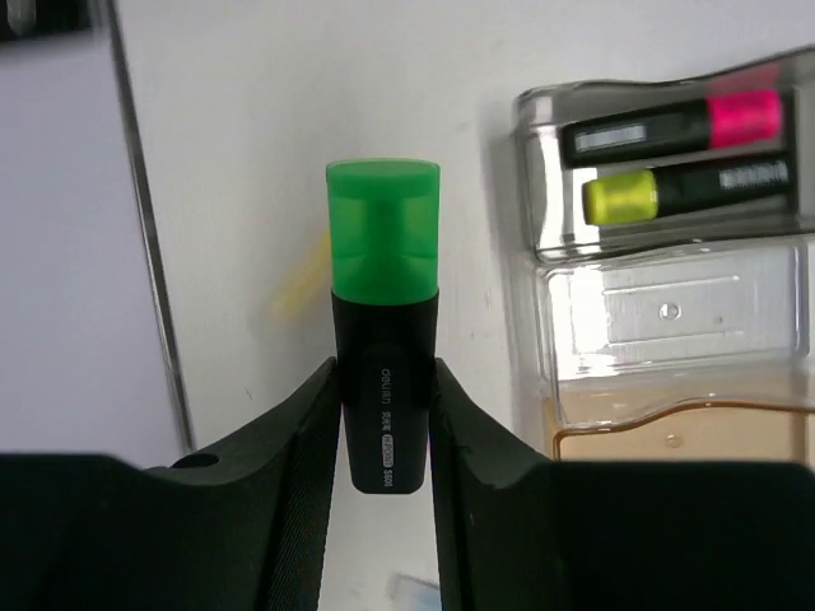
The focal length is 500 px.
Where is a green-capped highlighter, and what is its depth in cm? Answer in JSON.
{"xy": [383, 200], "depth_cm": 10.9}
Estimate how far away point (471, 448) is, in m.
0.08
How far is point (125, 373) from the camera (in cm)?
34.2
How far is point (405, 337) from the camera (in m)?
0.13
